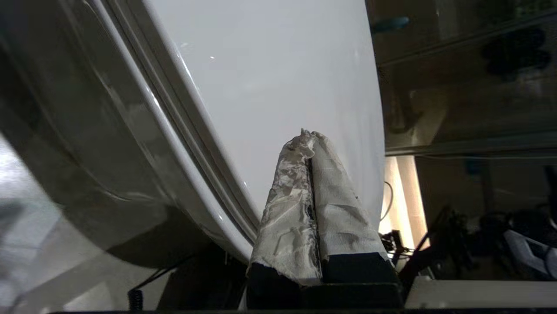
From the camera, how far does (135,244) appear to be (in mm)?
600

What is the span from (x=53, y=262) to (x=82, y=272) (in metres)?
0.050

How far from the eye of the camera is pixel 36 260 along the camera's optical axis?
0.490 meters

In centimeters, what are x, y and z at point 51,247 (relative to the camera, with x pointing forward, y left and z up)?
(50.7, 40.7, -15.3)

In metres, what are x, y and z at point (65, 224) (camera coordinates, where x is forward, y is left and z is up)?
(0.523, 0.394, -0.116)

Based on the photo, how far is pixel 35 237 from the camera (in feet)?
1.617

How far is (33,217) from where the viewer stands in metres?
0.491

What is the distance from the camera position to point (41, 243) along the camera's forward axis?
0.498 meters

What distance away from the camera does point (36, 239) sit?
0.494 meters

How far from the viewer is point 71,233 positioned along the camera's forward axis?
53.0 centimetres

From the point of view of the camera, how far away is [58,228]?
1.695ft

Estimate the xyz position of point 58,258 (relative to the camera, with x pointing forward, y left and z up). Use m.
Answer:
(0.511, 0.396, -0.175)

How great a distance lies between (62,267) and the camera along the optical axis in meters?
0.512

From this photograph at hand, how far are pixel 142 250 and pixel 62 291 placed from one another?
0.478ft
